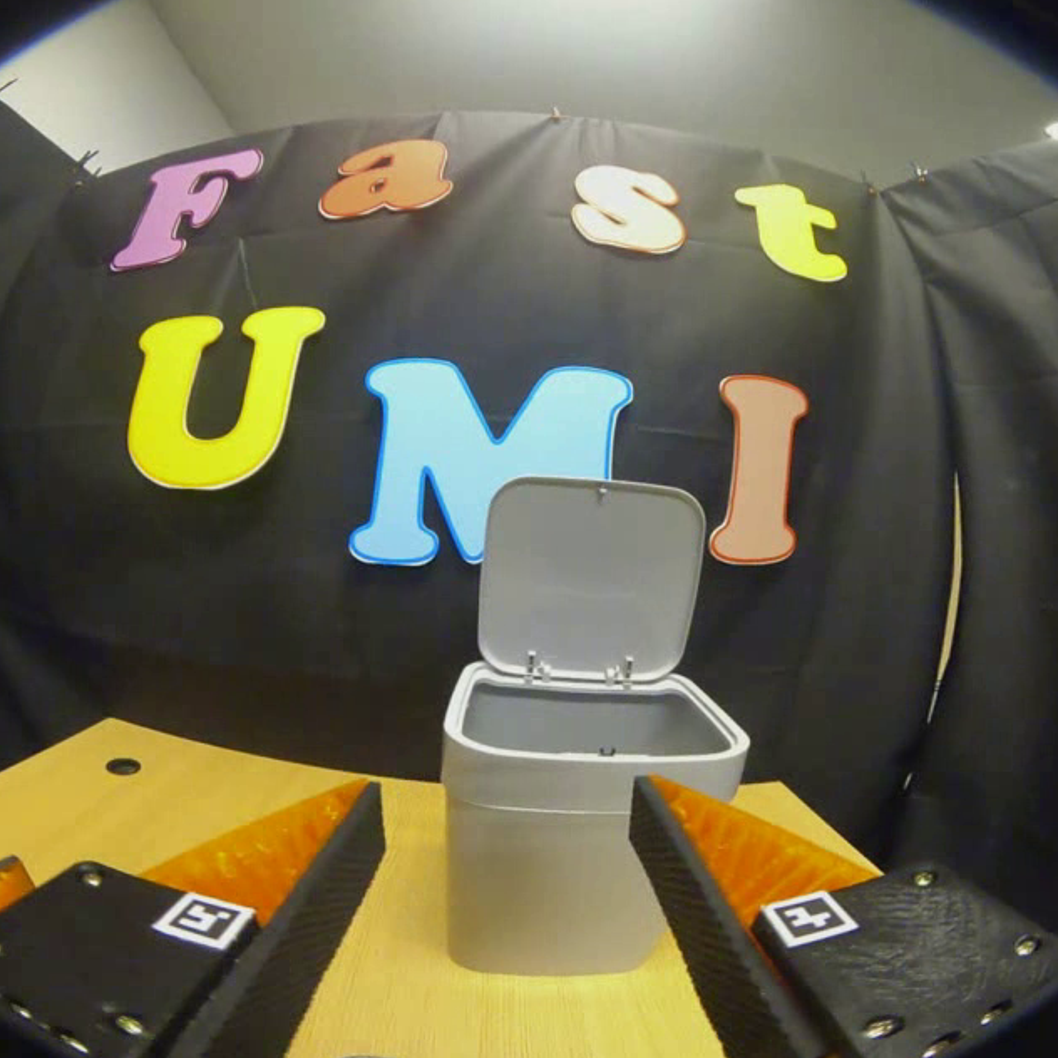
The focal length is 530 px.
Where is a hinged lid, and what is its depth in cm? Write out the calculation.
Location: (596, 541)
Edges: (481, 573), (695, 588)
Apparent size = √((695 − 481)² + (588 − 573)²) = 215 px
Physical size ≈ 18.3 cm
Distance = focal length × physical size ÷ apparent size = 530 × 18.3 ÷ 215 = 45.1 cm
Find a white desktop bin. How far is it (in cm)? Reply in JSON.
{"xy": [575, 717], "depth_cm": 45.6}
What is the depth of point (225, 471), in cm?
59.9
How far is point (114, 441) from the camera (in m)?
0.58
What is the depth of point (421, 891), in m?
0.42
